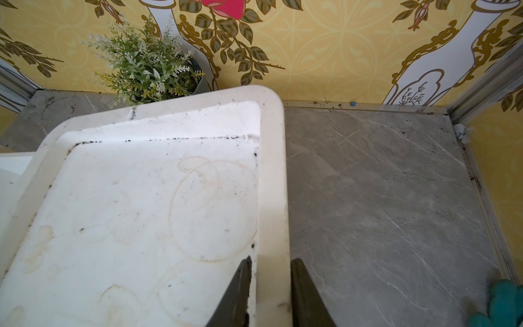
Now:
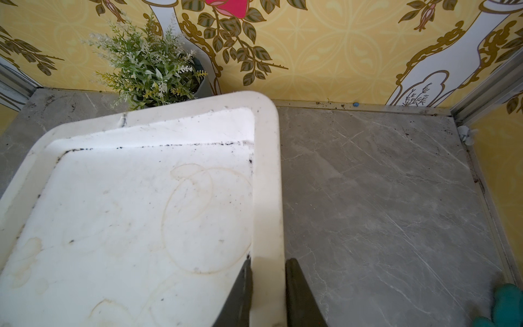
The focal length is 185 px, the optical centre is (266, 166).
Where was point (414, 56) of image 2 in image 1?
[409, 55]
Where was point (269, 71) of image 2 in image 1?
[266, 71]
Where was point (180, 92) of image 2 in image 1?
[178, 92]
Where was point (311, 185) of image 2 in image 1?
[309, 183]
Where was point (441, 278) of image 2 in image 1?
[437, 274]
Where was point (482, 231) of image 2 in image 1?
[478, 228]
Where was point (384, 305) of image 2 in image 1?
[381, 301]
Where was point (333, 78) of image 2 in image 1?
[329, 77]
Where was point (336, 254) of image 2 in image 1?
[333, 251]
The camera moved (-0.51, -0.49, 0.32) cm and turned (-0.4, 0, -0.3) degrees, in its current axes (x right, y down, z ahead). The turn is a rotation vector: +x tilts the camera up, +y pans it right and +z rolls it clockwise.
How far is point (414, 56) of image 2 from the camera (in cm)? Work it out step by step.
In image 1: (409, 55)
Lens distortion: small, but non-square pixels can throw off triangulation
Estimated depth ≈ 36.1 cm
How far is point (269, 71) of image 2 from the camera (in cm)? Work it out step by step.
In image 1: (266, 71)
Lens distortion: small, but non-square pixels can throw off triangulation
Estimated depth ≈ 42.3 cm
